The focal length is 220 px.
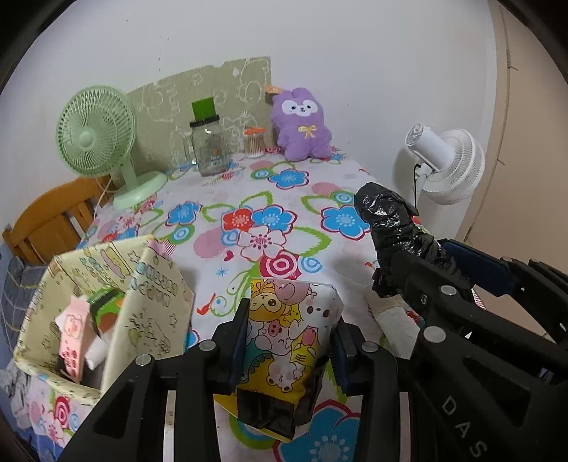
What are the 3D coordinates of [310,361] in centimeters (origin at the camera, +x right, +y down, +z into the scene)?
(1.0, 4.6, 8.0)

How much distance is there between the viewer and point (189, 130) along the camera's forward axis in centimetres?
51.1

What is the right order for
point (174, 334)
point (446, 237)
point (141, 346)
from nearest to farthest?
point (141, 346) → point (174, 334) → point (446, 237)

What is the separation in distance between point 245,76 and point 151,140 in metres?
0.324

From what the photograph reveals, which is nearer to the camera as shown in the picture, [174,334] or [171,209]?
[174,334]

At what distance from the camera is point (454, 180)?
48.1 cm

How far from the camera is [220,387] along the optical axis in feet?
0.213

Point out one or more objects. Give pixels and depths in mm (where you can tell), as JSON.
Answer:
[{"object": "cartoon-print tissue pack", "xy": [291, 331], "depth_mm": 89}, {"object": "pink carton", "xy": [73, 341]}, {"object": "floral tablecloth", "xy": [270, 199], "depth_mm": 375}]

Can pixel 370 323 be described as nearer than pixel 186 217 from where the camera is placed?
Yes

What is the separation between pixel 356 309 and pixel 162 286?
18.8 cm

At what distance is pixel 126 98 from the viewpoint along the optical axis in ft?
0.876

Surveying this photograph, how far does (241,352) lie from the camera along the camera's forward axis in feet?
0.272

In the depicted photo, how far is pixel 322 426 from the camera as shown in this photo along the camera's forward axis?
132 millimetres

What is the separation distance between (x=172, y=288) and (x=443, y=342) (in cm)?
20.4

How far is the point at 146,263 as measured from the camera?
0.489ft

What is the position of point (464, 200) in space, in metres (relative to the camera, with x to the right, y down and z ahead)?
(1.013, -0.268, 0.909)

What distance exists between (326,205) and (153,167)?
54.5cm

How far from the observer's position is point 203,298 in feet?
0.772
